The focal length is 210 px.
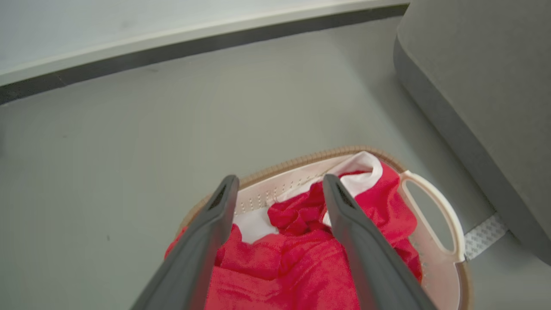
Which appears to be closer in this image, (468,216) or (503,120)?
(503,120)

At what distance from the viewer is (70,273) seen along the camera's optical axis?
30.7 cm

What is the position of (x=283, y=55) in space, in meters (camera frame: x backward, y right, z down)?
(-0.548, 0.018, -0.286)

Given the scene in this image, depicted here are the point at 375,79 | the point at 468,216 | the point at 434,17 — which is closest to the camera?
the point at 434,17

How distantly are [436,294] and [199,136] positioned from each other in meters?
0.444

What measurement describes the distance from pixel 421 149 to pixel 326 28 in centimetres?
42.3

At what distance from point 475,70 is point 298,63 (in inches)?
14.07

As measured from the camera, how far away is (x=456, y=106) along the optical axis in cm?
35.5

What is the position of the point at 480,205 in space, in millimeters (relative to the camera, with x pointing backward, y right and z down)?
(-406, 411, 83)

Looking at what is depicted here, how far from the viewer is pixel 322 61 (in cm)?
55.0

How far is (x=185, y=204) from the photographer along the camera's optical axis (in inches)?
14.42

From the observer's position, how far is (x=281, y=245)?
0.243 metres

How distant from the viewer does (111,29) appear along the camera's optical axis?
403 millimetres

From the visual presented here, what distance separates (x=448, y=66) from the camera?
1.132 ft

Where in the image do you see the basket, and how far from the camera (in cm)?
(434, 241), 23.6 cm

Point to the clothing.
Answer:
(301, 258)

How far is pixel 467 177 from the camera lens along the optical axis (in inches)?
16.83

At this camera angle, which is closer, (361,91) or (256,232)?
(256,232)

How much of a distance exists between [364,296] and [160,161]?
417mm
